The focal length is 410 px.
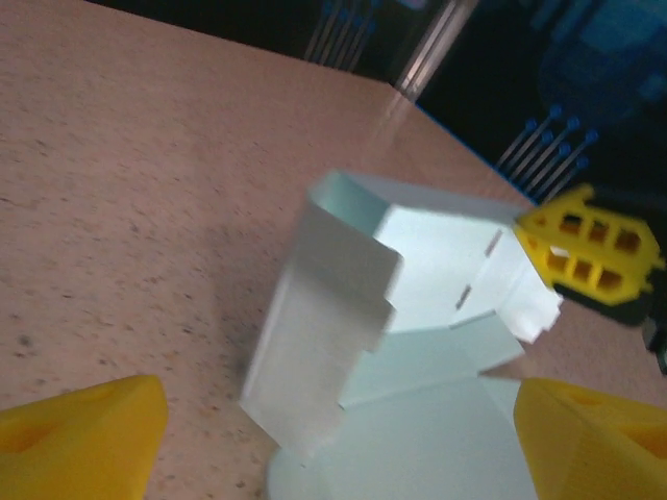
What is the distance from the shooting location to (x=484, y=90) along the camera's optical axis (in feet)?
2.516

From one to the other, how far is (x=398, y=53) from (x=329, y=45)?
18.4 centimetres

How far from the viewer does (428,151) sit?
61.7 centimetres

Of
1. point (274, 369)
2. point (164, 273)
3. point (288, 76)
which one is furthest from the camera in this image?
point (288, 76)

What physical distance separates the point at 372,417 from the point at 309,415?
0.244ft

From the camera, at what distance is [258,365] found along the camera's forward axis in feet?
0.514

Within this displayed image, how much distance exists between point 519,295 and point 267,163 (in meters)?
0.233

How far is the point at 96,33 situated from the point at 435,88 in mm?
638

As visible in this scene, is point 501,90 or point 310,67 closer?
point 310,67

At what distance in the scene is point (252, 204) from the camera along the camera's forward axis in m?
0.301

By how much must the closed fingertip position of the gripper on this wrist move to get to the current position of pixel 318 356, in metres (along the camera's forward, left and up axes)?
(0.046, 0.006, -0.002)

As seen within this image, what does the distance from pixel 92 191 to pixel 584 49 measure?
74.6 cm

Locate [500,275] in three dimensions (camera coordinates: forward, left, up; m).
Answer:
(0.275, -0.114, -0.018)

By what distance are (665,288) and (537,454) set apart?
0.124 metres

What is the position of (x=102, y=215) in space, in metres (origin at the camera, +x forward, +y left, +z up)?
(0.226, 0.129, 0.019)

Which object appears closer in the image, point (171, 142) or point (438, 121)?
point (171, 142)

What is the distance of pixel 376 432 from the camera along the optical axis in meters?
0.205

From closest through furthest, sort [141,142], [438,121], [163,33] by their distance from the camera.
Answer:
[141,142], [163,33], [438,121]

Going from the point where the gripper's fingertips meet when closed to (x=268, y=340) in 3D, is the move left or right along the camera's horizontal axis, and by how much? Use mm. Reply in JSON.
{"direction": "left", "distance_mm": 25}

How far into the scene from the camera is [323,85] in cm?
61.0

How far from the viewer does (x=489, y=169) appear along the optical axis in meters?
0.708

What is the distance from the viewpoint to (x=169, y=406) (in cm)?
16.8

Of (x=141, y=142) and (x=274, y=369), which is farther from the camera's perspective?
(x=141, y=142)

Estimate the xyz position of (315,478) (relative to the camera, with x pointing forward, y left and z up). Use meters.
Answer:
(0.174, 0.008, -0.099)

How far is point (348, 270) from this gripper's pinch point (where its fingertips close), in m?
0.043

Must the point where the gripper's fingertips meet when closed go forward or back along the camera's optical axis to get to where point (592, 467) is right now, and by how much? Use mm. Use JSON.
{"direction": "back", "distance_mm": 26}

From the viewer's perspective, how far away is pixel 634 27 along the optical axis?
60.5cm
